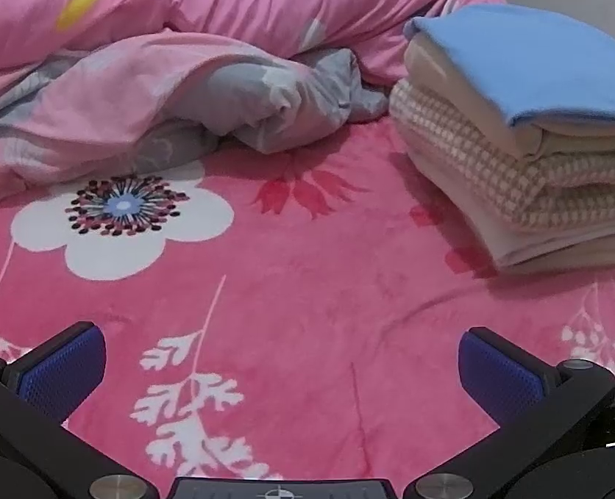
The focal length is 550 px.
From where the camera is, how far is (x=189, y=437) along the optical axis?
358 mm

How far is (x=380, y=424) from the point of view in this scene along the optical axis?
0.379 meters

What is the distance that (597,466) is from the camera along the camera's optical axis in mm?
63

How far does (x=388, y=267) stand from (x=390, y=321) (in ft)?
0.285

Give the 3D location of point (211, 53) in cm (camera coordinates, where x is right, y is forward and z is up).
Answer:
(-11.0, 60.5, 22.6)

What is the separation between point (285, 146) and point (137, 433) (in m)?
0.450

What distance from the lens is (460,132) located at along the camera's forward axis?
0.530 metres

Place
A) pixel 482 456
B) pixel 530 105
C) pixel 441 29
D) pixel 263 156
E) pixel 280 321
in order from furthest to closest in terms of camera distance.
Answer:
pixel 263 156, pixel 441 29, pixel 280 321, pixel 530 105, pixel 482 456

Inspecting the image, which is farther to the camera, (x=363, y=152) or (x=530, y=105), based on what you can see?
(x=363, y=152)

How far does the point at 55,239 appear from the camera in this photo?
55.4 centimetres

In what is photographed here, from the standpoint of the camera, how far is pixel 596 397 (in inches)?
3.19

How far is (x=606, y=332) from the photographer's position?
0.461 m

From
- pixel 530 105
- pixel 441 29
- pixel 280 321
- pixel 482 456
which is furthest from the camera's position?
pixel 441 29

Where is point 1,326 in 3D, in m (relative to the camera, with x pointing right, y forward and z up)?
(-0.268, 0.433, -0.073)

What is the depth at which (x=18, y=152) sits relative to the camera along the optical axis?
1.893 ft

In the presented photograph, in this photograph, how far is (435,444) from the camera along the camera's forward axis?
14.37 inches

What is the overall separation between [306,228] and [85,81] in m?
0.315

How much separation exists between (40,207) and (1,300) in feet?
0.559

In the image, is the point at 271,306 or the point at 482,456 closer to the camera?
the point at 482,456

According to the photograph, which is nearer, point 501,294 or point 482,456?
point 482,456

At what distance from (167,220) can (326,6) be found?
40.0 cm

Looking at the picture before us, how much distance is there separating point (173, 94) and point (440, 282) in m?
0.363

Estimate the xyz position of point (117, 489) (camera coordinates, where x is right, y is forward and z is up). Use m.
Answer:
(-0.023, 0.062, -0.031)
